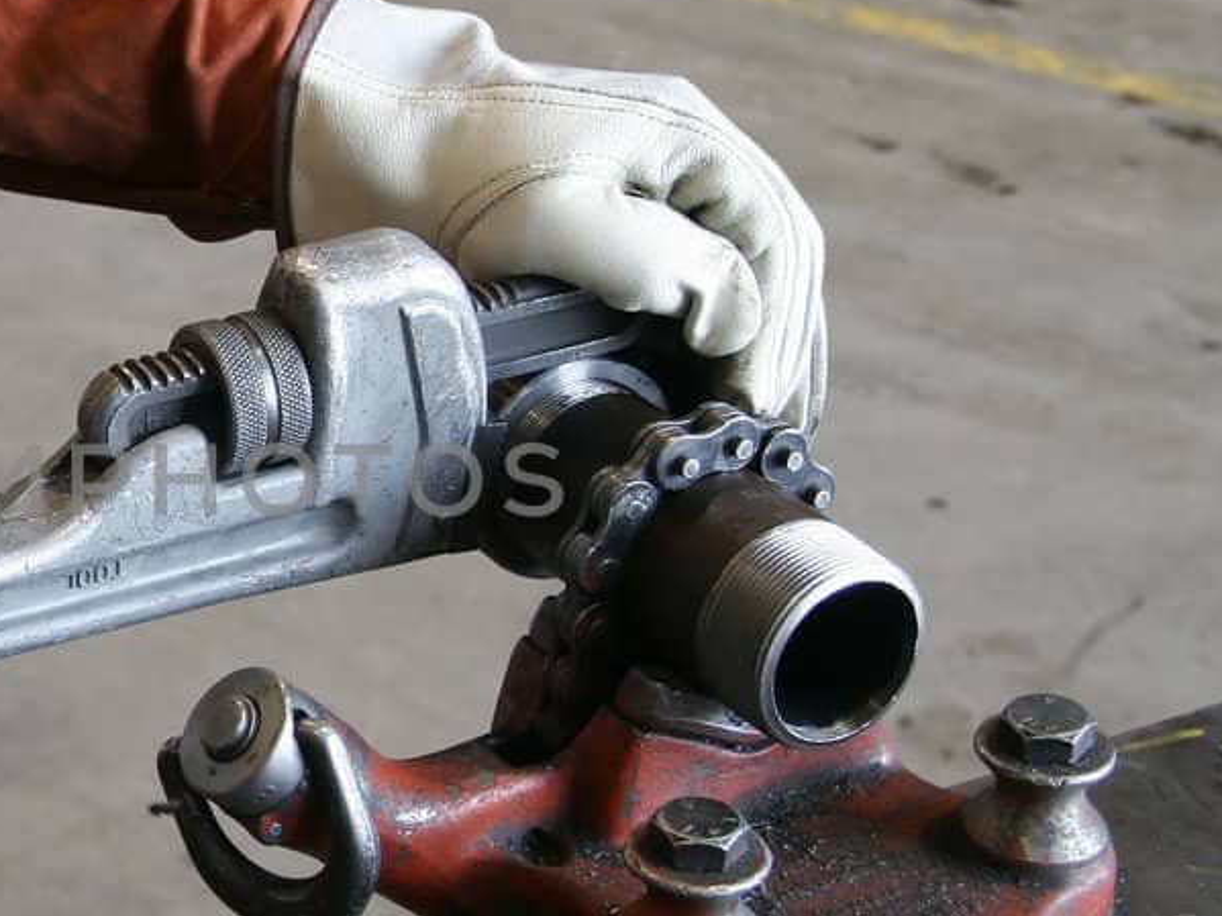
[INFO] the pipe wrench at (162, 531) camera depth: 113.9 centimeters
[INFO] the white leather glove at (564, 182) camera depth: 123.5 centimeters
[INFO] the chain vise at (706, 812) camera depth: 109.3 centimeters
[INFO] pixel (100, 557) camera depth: 113.3 centimeters
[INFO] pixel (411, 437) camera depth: 115.9 centimeters
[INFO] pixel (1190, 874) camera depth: 118.9 centimeters
